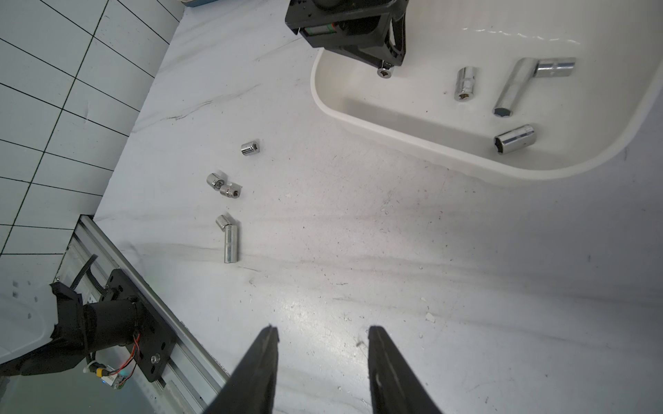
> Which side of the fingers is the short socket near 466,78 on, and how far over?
The side-to-side move that centers the gripper on the short socket near 466,78 is 141 mm to the right.
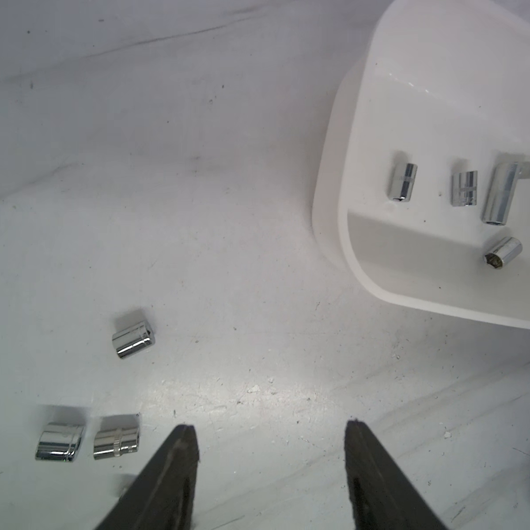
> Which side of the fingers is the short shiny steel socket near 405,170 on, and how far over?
The side-to-side move that centers the gripper on the short shiny steel socket near 405,170 is 114 mm to the right.
